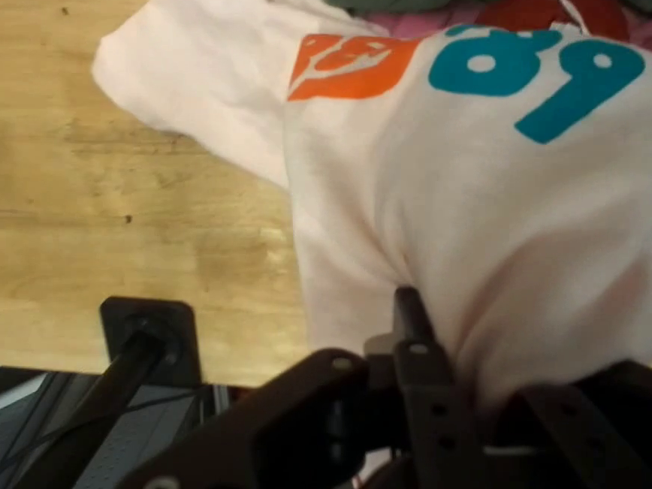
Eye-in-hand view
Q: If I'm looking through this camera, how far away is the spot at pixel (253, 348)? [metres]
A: Estimated at 0.452 m.
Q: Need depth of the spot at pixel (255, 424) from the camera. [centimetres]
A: The spot at pixel (255, 424) sits about 9.9 cm away.
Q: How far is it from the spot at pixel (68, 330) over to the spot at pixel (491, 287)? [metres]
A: approx 0.431 m
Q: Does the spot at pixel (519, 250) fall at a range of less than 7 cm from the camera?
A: nope
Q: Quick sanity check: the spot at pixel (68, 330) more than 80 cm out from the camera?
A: nope
